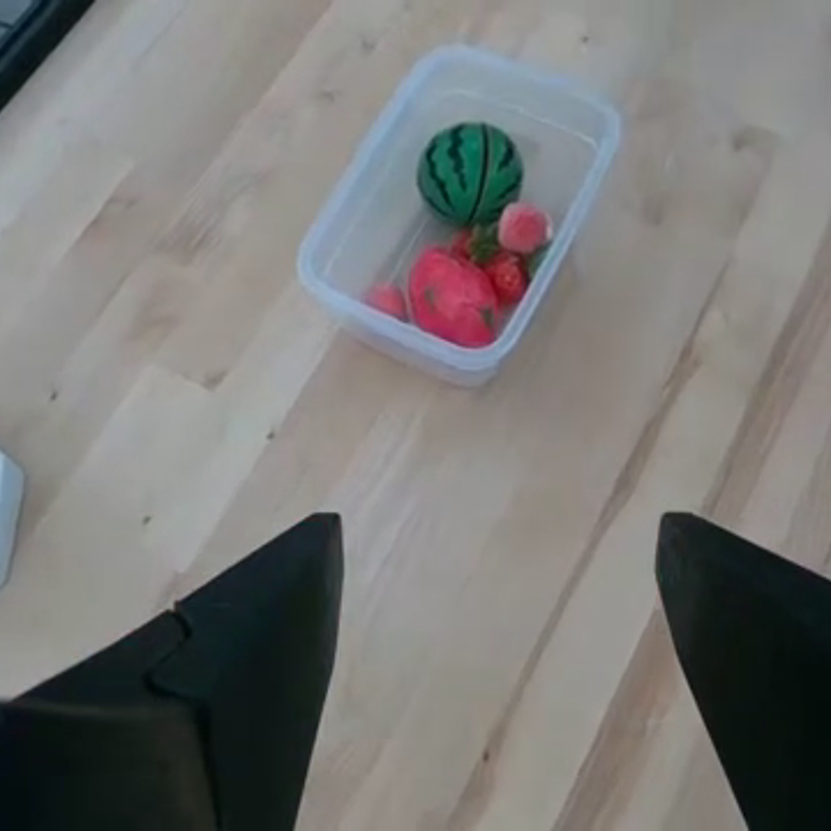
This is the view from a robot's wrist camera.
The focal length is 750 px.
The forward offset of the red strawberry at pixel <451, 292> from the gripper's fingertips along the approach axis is 30.9 centimetres.
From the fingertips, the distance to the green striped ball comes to 35.1 centimetres.
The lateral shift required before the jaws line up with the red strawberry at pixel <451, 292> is 0.5 centimetres left.
